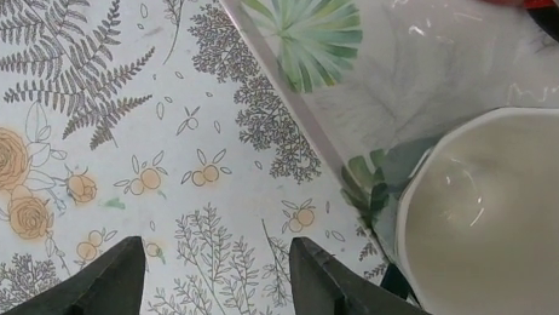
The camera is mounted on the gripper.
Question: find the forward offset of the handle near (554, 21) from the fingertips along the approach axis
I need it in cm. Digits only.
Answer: 12.4

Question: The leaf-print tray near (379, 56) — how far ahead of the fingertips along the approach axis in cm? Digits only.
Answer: 14.3

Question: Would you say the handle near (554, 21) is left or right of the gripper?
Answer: right

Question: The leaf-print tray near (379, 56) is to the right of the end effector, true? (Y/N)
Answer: Y

